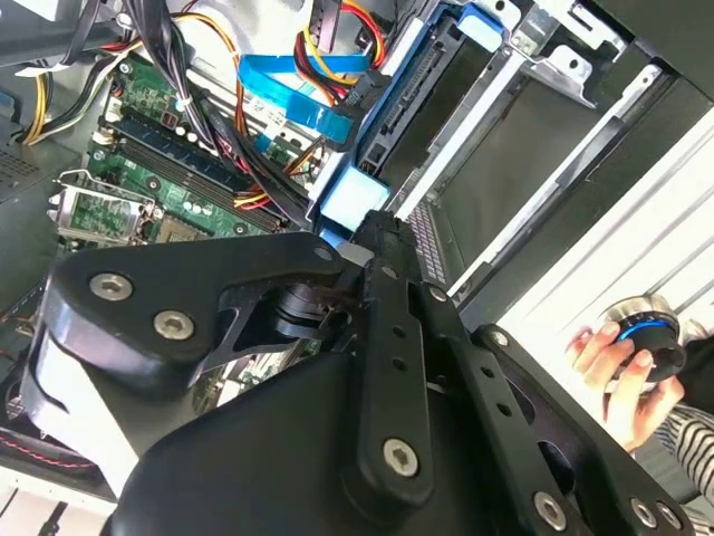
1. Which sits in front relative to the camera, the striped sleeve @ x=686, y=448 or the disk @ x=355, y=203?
the disk
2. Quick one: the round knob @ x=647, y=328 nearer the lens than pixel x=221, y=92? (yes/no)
no
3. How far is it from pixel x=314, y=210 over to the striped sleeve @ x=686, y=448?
77.1 cm
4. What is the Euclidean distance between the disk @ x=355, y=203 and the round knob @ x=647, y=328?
33.5 cm
